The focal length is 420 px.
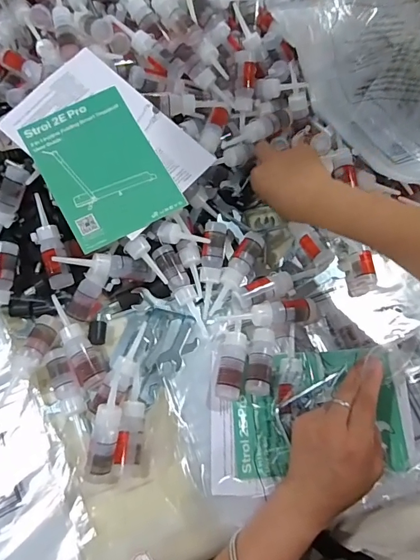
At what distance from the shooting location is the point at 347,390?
1.271 ft

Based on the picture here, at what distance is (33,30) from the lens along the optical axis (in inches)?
21.36

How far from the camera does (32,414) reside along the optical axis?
0.429 meters

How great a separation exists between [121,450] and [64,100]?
39.2 centimetres

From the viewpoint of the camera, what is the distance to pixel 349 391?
15.12 inches

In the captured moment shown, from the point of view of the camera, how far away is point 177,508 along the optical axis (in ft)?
1.332

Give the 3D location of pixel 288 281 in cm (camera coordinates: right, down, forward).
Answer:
(9.0, 0.2, 47.5)

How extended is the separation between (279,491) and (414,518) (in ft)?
0.766

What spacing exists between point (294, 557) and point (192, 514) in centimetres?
10.1

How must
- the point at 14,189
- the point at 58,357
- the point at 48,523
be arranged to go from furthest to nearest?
the point at 14,189 → the point at 58,357 → the point at 48,523

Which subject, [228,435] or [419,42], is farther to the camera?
[419,42]

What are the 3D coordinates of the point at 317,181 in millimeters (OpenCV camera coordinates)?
(115, -104, 442)

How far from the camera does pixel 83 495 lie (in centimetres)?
40.2

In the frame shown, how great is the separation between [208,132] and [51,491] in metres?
0.430

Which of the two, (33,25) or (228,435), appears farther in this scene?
(33,25)

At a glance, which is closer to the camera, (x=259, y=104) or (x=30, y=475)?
(x=30, y=475)

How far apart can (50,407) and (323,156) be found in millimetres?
434

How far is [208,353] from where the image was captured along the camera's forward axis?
0.464 m

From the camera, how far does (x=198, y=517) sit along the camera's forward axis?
404mm

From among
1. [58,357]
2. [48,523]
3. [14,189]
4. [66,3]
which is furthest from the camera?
[66,3]

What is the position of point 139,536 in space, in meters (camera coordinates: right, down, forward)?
(-0.067, 0.245, 0.397)

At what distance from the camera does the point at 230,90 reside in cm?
54.3

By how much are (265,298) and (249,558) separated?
247 mm
